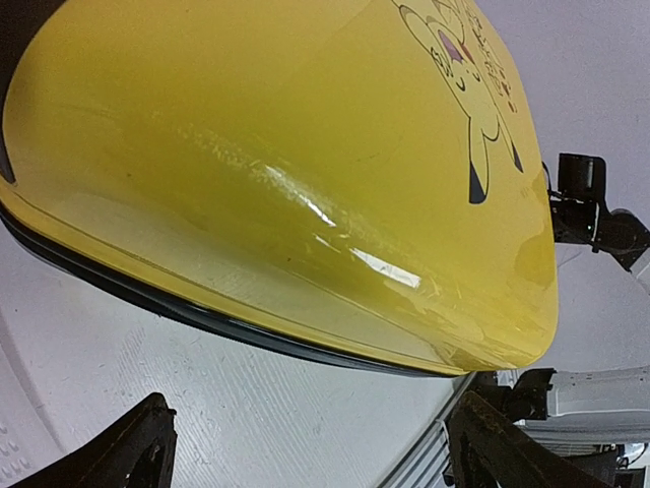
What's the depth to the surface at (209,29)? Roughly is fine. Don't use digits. eight centimetres
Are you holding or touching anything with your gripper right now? No, my gripper's fingers look open with nothing between them.
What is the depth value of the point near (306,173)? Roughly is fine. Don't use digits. nine centimetres
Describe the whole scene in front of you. A large, glossy yellow object with rounded edges and a black rim fills much of the view, with a cartoon character that looks like Pikachu drawn on it. Below it is a pale, whitish surface, and black mechanical parts can be seen at the right. The dark tips of my gripper show at the bottom edge.
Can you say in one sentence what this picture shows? It shows a close view of a shiny, rounded yellow object with a black rim and a cartoon drawing, above a whitish surface.
